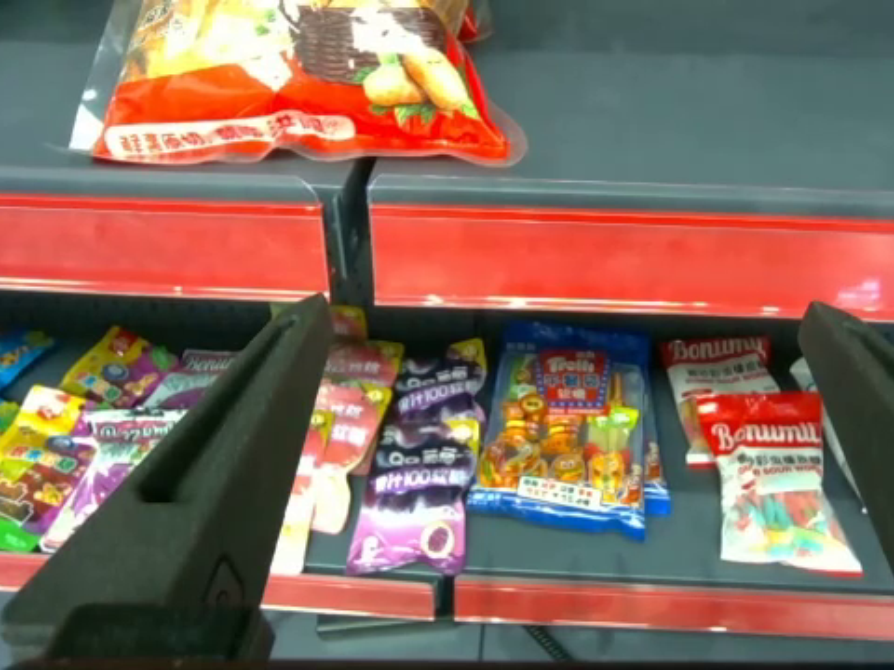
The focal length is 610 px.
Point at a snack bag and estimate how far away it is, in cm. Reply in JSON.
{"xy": [758, 427], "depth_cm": 49.1}
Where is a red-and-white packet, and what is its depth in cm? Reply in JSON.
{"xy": [714, 363], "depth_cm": 54.6}
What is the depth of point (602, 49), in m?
0.331
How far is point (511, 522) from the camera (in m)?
0.459
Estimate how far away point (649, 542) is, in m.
0.450
